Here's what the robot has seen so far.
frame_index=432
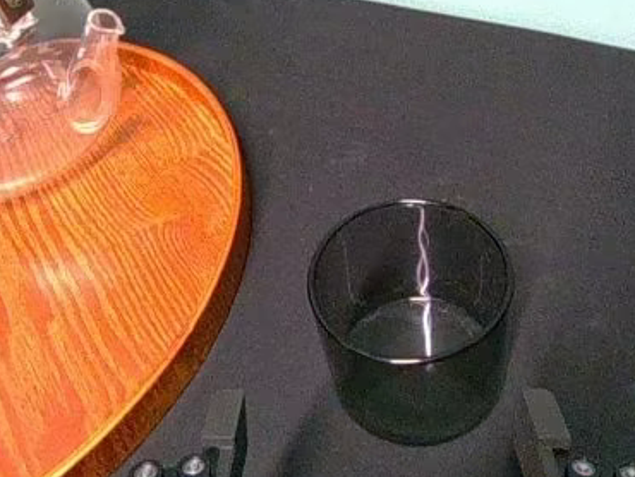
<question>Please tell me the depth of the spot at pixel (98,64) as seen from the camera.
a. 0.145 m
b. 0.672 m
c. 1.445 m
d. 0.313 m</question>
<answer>d. 0.313 m</answer>
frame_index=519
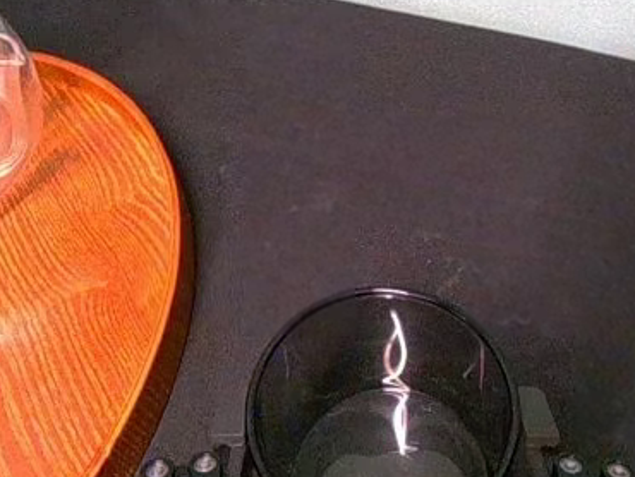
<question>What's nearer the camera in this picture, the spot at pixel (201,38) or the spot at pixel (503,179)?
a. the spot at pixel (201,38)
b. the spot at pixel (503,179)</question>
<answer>b. the spot at pixel (503,179)</answer>
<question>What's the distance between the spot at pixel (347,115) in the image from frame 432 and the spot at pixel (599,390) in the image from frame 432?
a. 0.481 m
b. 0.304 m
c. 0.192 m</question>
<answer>c. 0.192 m</answer>
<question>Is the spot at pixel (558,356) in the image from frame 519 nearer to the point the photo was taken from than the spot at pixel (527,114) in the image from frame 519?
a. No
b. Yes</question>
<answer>b. Yes</answer>
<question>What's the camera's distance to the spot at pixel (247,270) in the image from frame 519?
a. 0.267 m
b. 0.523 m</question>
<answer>a. 0.267 m</answer>
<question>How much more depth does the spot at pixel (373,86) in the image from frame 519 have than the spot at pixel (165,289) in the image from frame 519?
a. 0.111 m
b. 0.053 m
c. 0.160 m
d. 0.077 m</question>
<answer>d. 0.077 m</answer>
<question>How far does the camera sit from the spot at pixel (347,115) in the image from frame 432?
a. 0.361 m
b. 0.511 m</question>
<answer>a. 0.361 m</answer>
